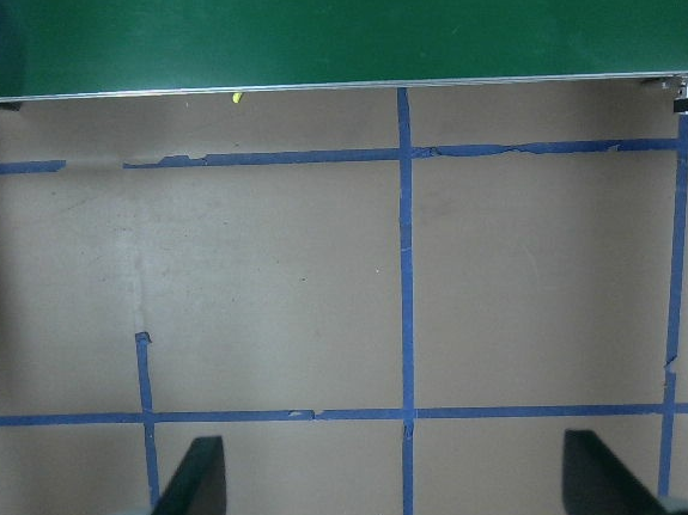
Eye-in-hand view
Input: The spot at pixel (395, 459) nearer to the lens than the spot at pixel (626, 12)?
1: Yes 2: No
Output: 2: No
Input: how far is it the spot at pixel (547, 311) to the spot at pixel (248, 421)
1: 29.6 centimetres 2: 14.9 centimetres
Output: 1: 29.6 centimetres
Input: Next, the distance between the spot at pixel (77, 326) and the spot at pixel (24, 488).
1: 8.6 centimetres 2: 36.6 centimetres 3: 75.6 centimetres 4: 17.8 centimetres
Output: 4: 17.8 centimetres
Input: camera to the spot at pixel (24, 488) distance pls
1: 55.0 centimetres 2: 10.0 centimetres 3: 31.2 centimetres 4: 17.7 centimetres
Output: 1: 55.0 centimetres
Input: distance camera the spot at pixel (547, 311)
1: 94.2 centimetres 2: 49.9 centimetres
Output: 2: 49.9 centimetres
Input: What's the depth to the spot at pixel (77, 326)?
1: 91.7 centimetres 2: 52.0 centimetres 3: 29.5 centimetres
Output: 2: 52.0 centimetres
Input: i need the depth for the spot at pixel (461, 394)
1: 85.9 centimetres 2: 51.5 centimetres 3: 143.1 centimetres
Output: 2: 51.5 centimetres
